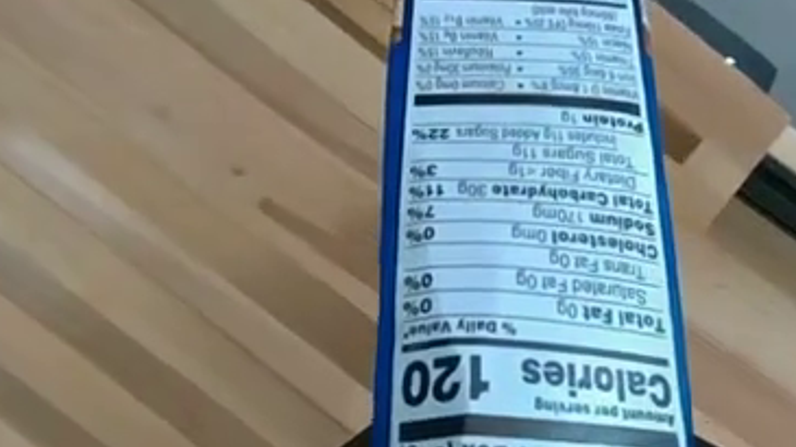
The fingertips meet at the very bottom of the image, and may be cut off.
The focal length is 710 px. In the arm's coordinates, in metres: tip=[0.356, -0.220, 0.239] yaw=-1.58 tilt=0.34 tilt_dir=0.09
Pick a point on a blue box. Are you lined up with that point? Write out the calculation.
Blue box: at (524, 347)
Spot straight below the gripper: (525, 445)
Error right in the picture ≈ -0.002 m
Error up in the picture ≈ 0.017 m
Picture right, in the arm's axes = (cos(yaw), sin(yaw)) = (cos(-1.58), sin(-1.58)) = (-0.009, -1.000)
Picture up, in the arm's axes = (-sin(yaw), cos(yaw)) = (1.000, -0.009)
Move = error right * picture right + error up * picture up = -0.002 * (-0.009, -1.000) + 0.017 * (1.000, -0.009) = (0.017, 0.002) m
New position = tip + move = (0.356, -0.220) + (0.017, 0.002) = (0.373, -0.218) m
Distance to move = sqrt(0.017^2 + 0.002^2) = 0.017 m
Lined up (within 0.02 m)? 0.017 < 0.02, so yes
